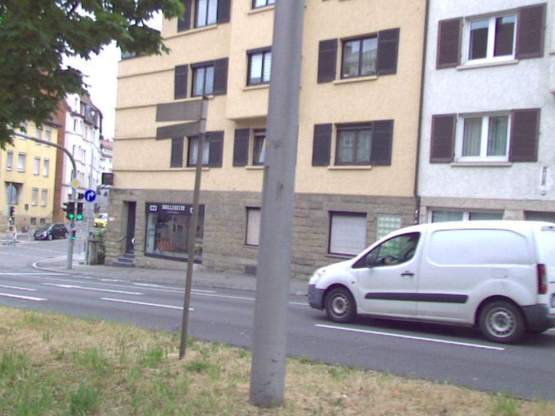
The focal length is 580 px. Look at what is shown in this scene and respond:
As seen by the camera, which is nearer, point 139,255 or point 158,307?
point 158,307

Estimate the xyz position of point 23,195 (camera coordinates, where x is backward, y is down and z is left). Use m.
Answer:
(-59.31, -1.29, 26.18)

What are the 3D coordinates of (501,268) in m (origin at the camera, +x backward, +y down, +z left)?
(-8.46, 0.84, -3.19)

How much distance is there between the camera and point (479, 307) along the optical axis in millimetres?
8585

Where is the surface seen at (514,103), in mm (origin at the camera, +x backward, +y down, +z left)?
(-17322, -2952, -6900)

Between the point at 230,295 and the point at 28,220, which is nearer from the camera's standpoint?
the point at 230,295

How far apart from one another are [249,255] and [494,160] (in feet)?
32.5

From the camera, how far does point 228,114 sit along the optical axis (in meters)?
23.6

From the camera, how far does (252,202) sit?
23159mm

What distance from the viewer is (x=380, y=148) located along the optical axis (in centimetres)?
1989

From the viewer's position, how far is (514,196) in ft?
56.3

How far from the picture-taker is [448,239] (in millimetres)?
9115

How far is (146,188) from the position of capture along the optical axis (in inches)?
1078

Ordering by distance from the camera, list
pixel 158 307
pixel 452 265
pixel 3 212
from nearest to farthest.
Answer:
pixel 452 265 → pixel 158 307 → pixel 3 212

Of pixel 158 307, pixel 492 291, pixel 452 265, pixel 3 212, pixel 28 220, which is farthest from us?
pixel 28 220

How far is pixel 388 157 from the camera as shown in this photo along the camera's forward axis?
19713 millimetres

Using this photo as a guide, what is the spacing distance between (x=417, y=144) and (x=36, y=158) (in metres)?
51.8

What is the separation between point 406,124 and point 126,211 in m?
15.1

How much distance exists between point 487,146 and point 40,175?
179 ft

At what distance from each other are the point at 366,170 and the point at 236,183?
6.00 meters

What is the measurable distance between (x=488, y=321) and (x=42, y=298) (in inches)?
383

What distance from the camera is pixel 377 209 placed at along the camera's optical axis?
19.8 meters

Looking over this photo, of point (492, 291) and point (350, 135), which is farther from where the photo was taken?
point (350, 135)
